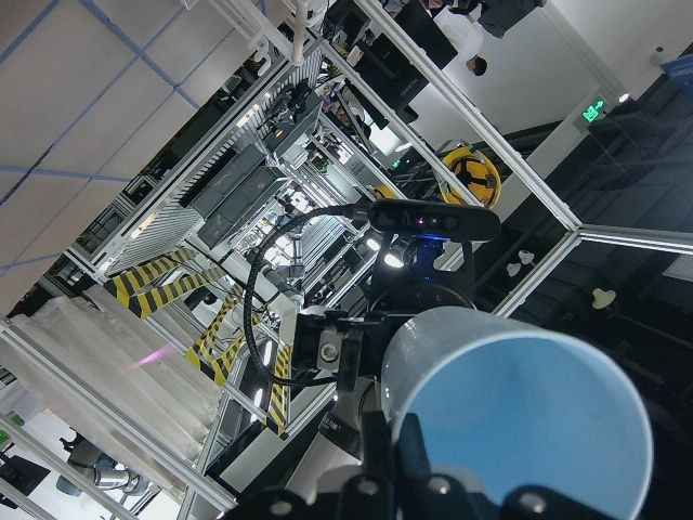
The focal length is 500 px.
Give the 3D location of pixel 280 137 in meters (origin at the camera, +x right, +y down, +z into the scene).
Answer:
(-0.300, -0.547, 2.199)

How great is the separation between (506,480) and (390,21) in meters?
1.179

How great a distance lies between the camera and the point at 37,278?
47.64 inches

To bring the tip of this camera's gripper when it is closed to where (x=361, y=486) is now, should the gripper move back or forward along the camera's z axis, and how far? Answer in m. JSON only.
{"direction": "back", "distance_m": 0.048}

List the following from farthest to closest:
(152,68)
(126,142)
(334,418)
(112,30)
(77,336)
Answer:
(77,336)
(126,142)
(152,68)
(112,30)
(334,418)

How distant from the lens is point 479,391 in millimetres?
214

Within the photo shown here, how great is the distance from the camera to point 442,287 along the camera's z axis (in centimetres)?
30.2

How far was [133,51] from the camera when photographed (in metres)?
0.724

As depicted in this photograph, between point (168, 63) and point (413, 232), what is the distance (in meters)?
0.707

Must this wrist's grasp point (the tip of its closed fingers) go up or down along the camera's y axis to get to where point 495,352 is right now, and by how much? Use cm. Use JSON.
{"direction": "up", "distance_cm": 2.0}

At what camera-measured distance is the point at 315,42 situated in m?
1.724

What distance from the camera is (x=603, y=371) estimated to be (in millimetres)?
149

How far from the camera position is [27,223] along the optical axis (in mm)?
893

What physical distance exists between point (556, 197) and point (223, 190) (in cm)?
126.7

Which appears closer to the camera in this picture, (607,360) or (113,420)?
(607,360)

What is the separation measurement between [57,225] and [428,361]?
1.090 metres

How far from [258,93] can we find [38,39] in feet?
3.840

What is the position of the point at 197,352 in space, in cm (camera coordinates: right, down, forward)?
(-57.8, 34.5, 191.2)

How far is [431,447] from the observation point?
206mm

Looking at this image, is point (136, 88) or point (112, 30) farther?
point (136, 88)

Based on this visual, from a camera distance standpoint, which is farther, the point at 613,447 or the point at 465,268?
the point at 465,268

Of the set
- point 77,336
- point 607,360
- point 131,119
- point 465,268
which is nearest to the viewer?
point 607,360

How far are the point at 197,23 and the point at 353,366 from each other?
30.84 inches

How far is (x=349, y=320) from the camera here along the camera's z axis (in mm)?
256

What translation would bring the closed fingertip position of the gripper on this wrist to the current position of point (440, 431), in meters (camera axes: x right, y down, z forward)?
(0.026, 0.014, 0.051)

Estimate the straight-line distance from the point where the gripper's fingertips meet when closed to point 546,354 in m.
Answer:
0.063

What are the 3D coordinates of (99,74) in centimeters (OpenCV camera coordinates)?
(-34.5, -25.9, 69.1)
